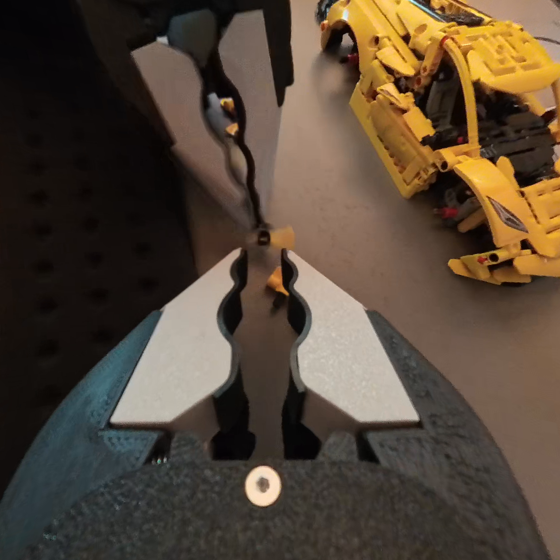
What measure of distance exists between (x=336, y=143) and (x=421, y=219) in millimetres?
89

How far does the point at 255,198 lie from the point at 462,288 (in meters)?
0.154

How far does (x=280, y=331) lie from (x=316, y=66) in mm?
244

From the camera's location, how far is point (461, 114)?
22.8 centimetres

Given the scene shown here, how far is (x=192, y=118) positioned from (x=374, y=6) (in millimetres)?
192

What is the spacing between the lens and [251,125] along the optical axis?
155 mm

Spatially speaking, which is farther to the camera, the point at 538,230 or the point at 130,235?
the point at 538,230

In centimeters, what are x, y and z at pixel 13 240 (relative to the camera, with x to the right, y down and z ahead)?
(-14.0, -2.1, 14.8)

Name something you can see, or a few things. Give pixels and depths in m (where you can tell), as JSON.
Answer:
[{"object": "black mat", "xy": [77, 198], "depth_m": 0.163}, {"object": "pin", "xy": [270, 236], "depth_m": 0.189}, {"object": "beam", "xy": [276, 280]}, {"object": "car", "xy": [468, 145], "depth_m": 0.195}]

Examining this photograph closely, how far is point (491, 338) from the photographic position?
0.197 m

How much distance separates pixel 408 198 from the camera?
0.746ft

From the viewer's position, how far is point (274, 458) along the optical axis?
151 millimetres

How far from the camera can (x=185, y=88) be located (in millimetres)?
140

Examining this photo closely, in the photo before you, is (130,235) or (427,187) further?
(427,187)

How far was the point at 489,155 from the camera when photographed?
19.6cm

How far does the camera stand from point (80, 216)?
15.9cm

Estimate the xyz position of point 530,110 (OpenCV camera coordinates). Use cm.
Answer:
(18.5, -12.6, 22.7)

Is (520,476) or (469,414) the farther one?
(520,476)
